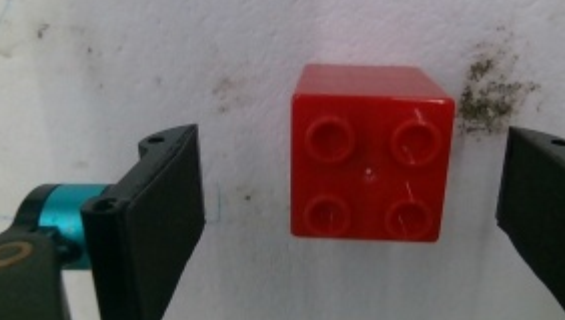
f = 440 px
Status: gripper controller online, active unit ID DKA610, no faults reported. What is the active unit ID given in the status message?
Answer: DKA610
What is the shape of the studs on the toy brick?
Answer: The studs are round, with hollowed centres.
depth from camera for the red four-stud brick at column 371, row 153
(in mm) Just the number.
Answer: 88
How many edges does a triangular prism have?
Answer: A triangular prism has nine edges.
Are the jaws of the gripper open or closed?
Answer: Open
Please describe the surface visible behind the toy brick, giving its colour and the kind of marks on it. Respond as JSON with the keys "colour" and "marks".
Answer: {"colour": "white", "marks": "dark specks and smudges"}
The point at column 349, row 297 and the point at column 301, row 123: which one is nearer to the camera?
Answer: point at column 301, row 123
